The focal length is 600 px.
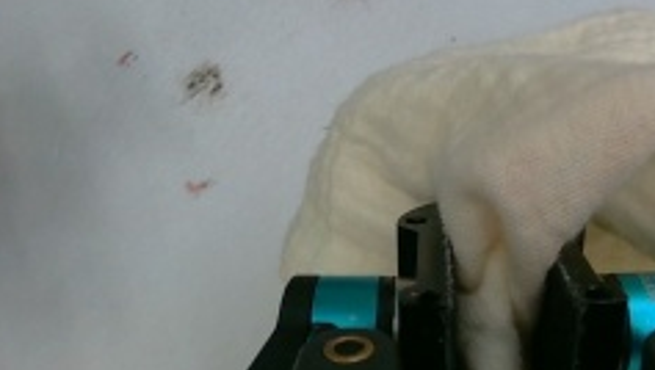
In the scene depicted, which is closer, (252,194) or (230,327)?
(230,327)

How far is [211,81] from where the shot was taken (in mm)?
268

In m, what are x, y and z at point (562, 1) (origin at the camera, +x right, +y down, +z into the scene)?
(0.088, -0.069, 0.218)

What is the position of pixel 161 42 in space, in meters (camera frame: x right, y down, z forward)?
(-0.074, -0.065, 0.297)

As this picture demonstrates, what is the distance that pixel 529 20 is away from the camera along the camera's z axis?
219 millimetres

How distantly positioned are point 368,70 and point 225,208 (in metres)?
0.075

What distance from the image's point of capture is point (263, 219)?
215 millimetres

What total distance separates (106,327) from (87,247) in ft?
0.127

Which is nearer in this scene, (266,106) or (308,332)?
(308,332)

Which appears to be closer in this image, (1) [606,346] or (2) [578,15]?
(1) [606,346]

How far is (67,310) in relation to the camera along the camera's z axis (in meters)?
0.227

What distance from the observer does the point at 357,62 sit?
241 mm

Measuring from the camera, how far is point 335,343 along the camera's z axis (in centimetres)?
7.0

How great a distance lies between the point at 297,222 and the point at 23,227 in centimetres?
12.6

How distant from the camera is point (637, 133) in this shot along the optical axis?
0.307 feet

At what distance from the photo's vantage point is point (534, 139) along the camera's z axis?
0.094m

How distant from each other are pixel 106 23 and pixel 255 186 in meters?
0.150
